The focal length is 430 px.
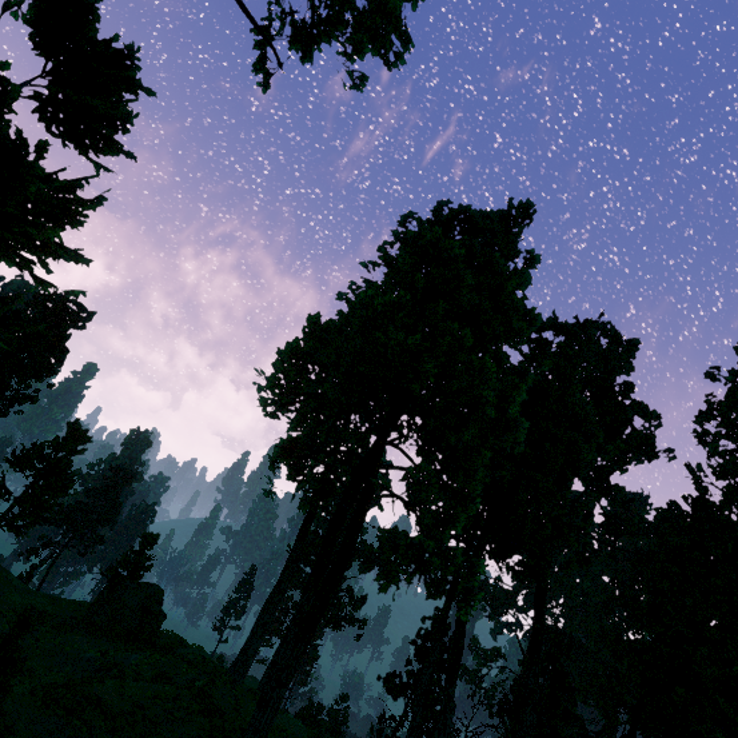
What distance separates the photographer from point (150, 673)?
22.5 m

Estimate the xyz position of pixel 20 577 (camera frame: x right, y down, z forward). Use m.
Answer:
(-33.83, 20.37, 43.34)

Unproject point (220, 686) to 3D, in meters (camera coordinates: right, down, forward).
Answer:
(-7.49, 16.29, 22.23)

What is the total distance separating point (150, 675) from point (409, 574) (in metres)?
20.0

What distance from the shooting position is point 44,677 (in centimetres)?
2286

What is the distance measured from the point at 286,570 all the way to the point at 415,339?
19.9m

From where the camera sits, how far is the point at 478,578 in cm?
1123

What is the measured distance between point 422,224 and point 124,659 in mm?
27957

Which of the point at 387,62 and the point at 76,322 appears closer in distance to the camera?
the point at 387,62

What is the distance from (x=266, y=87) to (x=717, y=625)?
42.5m

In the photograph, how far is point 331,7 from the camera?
1005 inches

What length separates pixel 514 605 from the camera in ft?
230

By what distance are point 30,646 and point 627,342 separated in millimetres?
52079

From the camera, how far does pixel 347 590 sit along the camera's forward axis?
63.7m

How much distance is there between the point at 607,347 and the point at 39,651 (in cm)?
4903

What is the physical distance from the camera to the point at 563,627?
242 feet

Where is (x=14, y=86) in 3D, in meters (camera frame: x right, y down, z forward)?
(-6.10, -4.89, 7.69)

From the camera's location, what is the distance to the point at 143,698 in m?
18.3

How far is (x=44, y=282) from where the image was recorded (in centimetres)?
1038
